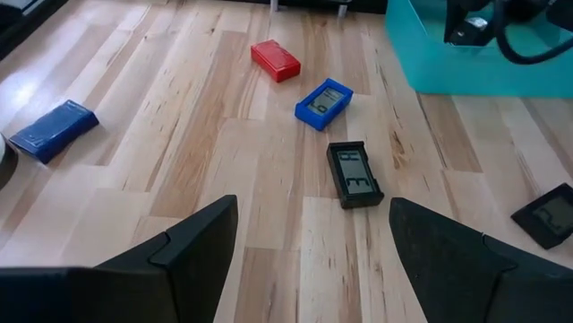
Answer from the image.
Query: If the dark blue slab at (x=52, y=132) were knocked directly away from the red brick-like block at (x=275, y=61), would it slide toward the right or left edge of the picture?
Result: Left
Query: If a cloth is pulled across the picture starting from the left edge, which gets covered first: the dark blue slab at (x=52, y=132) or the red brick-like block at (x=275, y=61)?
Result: The dark blue slab
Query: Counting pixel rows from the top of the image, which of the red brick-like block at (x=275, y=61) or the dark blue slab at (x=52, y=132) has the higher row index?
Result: The dark blue slab
